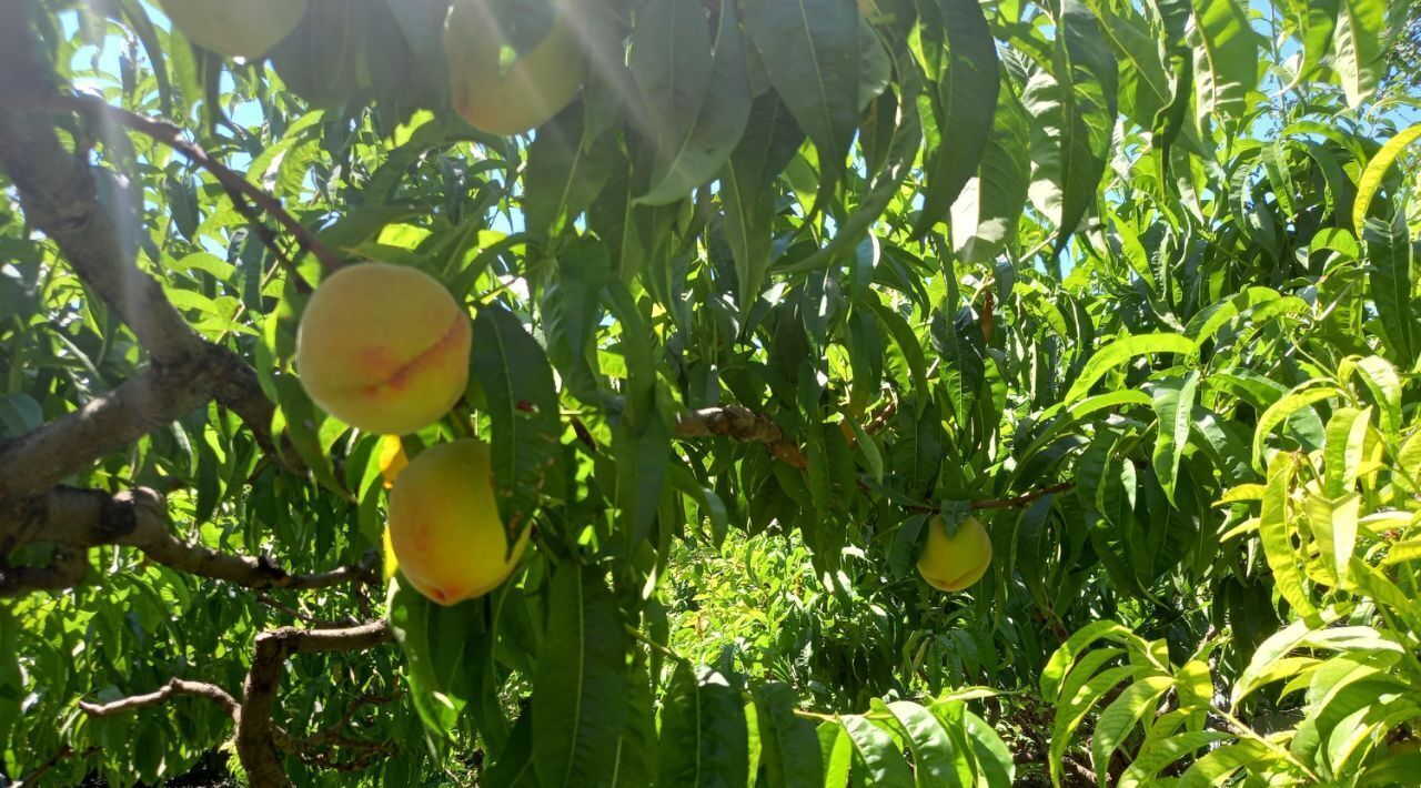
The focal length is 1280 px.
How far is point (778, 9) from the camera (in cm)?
43.6
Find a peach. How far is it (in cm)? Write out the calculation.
Location: (384, 349)
Endpoints: (305, 311), (463, 386)
Size in the image = sqrt((463 - 305)^2 + (386 - 311)^2) = 175 px
True size: about 7.1 cm
Depth = focal length * true size / size in the image = 1280 * 7.1 / 175 = 51.9 cm
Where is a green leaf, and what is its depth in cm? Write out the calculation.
Location: (516, 412)
Endpoints: (499, 304), (511, 548)
Size in the image = sqrt((511 - 499)^2 + (548 - 304)^2) = 244 px
True size: about 9.7 cm
Depth = focal length * true size / size in the image = 1280 * 9.7 / 244 = 50.9 cm
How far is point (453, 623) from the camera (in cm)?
58.9
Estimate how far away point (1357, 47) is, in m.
0.463
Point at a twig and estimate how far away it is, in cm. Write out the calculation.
Location: (207, 163)
Endpoints: (59, 96), (343, 263)
Size in the image = sqrt((343 - 59)^2 + (263 - 96)^2) = 329 px
True size: about 13.8 cm
Depth = focal length * true size / size in the image = 1280 * 13.8 / 329 = 53.7 cm
